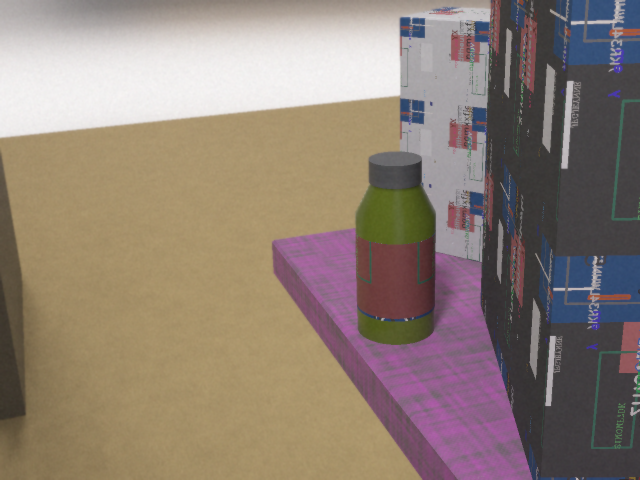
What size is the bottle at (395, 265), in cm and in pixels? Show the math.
Real size ≈ 11.1 cm
Opposite edges: (395, 151), (395, 344)
Size in pixels = 344 - 151 = 193 px
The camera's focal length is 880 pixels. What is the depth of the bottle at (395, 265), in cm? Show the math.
Depth = focal length * real size / size in pixels = 880 * 11.1 / 193 = 50.6 cm
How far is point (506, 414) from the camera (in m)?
0.437
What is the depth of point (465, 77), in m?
0.579
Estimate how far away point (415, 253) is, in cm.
49.0
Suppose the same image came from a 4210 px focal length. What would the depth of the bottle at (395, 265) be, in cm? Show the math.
Depth = focal length * real size / size in pixels = 4210 * 11.1 / 193 = 242.1 cm
